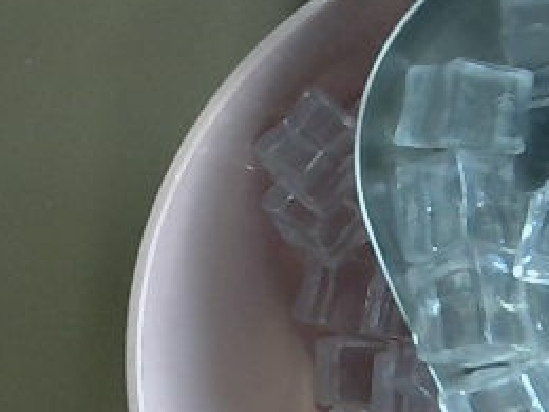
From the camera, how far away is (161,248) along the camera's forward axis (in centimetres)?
22.2

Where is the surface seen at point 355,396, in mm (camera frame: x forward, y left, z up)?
(278, -23, -54)

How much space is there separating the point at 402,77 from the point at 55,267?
0.150m

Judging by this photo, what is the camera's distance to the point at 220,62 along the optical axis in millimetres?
338

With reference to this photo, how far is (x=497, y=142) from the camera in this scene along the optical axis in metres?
0.230

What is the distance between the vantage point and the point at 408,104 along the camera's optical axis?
229 mm

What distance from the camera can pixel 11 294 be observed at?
322 millimetres

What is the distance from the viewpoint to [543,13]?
23.0 cm

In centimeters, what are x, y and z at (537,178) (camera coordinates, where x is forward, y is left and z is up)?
(23.3, -6.2, 0.6)

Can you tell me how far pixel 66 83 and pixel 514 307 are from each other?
18.4 cm

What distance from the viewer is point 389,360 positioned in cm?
26.8

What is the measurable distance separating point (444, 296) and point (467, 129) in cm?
3.9

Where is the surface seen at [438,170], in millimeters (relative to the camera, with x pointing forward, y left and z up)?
(230, -38, 8)

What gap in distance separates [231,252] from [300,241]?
0.027 metres

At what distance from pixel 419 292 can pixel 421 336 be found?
0.010 m

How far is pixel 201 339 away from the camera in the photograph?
0.246 metres

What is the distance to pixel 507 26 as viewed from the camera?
9.07 inches

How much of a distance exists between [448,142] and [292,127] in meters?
0.045
